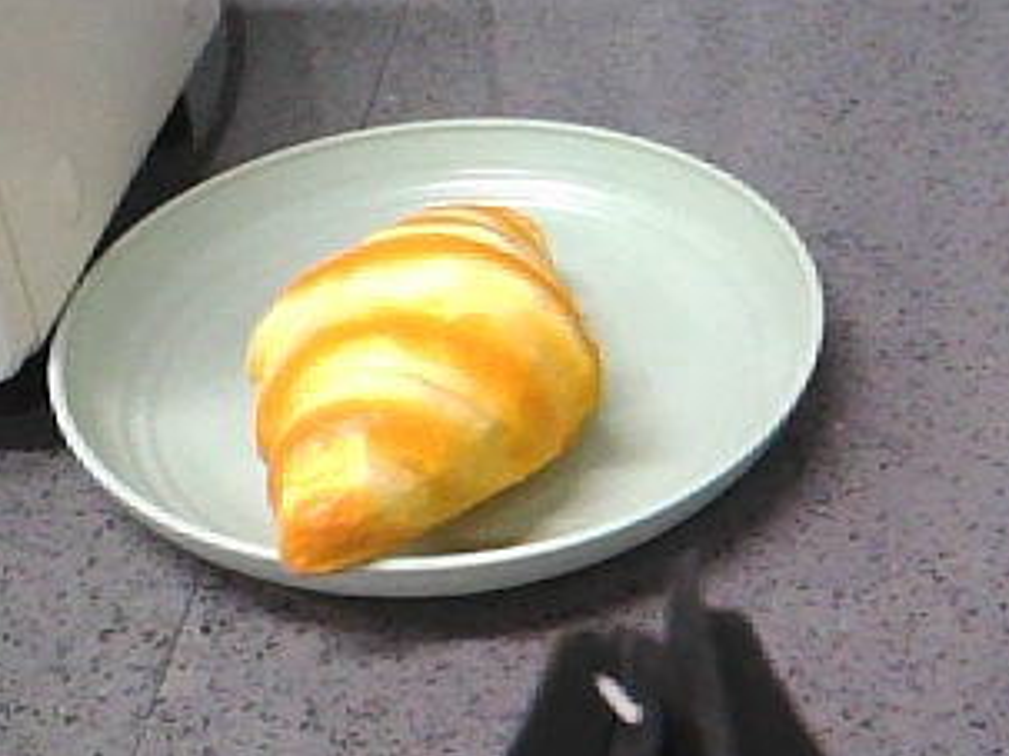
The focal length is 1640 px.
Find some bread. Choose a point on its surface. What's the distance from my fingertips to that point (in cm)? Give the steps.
Where the fingertips would meet: at (668, 751), depth ≈ 11.7 cm
Bread: at (424, 371), depth ≈ 35.5 cm
Forward = object depth − fingertip depth = 35.5 − 11.7 = 23.8 cm
Right of the fingertips ≈ -4.7 cm
Down from the fingertips ≈ -1.7 cm
Total distance = √(forward² + right² + down²) = √(23.8² + (-4.7)² + (-1.7)²) = 24.3 cm
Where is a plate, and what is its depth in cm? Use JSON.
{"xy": [690, 274], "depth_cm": 46.1}
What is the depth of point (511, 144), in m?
0.502
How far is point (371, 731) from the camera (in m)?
0.346
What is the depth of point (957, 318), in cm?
46.0
